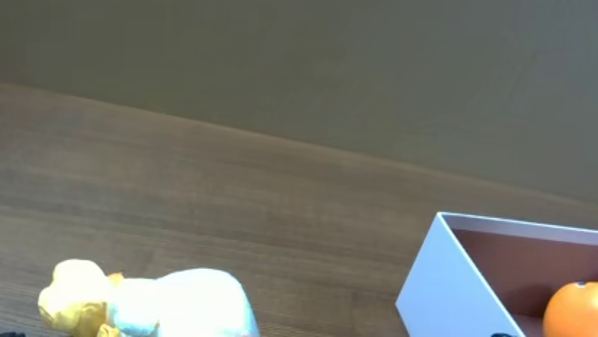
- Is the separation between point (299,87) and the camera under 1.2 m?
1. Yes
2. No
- 1
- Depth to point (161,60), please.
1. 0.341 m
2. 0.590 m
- 2
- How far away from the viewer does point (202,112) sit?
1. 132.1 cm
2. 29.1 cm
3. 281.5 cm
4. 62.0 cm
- 4
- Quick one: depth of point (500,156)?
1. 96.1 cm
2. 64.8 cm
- 2
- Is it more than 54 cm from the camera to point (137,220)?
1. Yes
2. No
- 2
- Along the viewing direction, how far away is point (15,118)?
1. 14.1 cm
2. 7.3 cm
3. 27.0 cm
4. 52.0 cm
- 4
